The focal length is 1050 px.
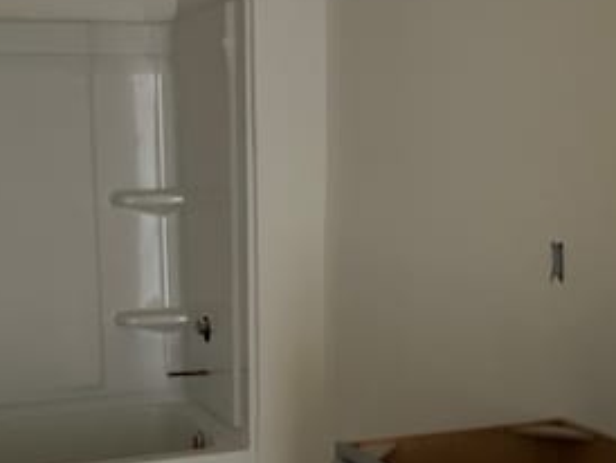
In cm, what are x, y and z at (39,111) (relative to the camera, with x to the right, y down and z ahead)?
(-102, -46, 397)

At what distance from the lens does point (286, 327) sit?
3388mm

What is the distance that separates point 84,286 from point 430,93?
1.80m

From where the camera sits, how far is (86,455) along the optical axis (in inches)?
156

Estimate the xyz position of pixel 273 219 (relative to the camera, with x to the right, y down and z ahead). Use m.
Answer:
(-0.11, -0.04, 3.35)

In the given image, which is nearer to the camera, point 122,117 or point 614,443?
point 614,443

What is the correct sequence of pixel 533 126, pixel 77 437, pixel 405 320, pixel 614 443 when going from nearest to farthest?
pixel 614 443
pixel 533 126
pixel 405 320
pixel 77 437

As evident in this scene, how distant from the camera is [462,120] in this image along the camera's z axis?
8.95 ft

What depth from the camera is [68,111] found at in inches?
158

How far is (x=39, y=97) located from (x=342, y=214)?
1380 millimetres

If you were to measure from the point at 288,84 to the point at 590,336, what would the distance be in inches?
54.6

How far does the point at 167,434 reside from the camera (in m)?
3.98

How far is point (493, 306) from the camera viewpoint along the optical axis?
2.63m

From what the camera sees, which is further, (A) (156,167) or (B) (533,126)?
(A) (156,167)

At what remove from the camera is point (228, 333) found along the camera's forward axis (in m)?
3.58

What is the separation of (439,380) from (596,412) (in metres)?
0.57

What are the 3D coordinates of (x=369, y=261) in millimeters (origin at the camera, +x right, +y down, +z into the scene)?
(181, 92, 3163)

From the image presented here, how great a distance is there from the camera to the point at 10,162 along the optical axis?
12.9ft

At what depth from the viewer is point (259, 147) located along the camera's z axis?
10.9ft

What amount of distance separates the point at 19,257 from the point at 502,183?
2.09 metres

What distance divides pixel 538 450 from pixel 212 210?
5.78 ft

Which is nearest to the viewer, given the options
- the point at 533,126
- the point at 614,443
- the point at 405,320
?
the point at 614,443

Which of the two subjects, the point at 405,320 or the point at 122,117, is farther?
the point at 122,117
